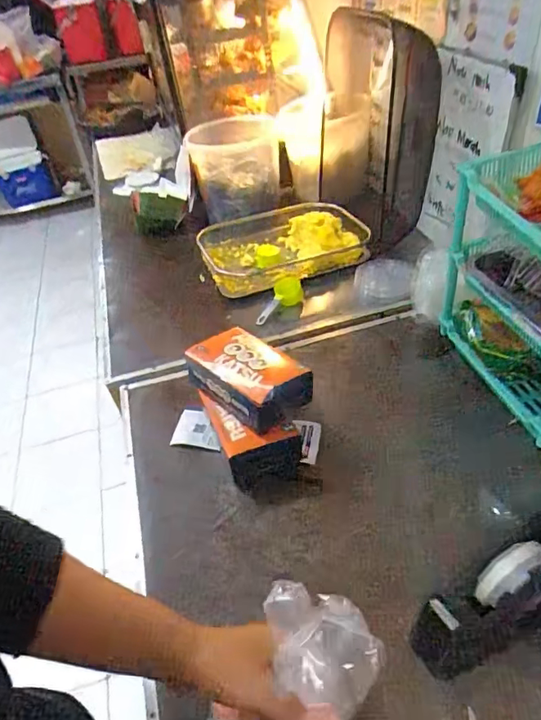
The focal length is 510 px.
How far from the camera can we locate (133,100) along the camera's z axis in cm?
216.1

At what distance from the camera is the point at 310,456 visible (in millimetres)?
811

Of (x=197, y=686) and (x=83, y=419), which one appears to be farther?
(x=83, y=419)

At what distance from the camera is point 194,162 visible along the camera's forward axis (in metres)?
1.302

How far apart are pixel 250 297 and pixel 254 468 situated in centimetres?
47.5

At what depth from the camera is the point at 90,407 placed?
7.099 feet

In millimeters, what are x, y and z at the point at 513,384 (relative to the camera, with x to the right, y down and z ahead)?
(385, 38, 806)

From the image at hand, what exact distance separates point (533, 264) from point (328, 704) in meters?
0.616

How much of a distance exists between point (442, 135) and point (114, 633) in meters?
0.973

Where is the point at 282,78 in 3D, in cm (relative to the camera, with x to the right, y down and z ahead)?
(3.3, -78.9, 142.8)

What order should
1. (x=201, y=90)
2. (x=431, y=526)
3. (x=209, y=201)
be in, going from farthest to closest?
1. (x=201, y=90)
2. (x=209, y=201)
3. (x=431, y=526)

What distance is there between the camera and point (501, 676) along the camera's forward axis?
52.6cm

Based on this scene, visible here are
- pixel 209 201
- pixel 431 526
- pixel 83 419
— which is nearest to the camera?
pixel 431 526

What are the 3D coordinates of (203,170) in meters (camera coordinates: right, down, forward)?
(-0.170, -0.486, 1.303)

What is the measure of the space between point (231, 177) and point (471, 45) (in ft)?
1.901

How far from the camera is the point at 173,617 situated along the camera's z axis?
0.433 m

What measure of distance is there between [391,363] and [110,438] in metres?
1.403

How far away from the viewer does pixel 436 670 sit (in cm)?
54.5

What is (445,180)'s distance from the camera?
1.027 meters

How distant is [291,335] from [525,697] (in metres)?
0.647

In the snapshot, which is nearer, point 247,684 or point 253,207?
point 247,684

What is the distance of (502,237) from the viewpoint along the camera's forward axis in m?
0.797

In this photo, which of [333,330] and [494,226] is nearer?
[494,226]
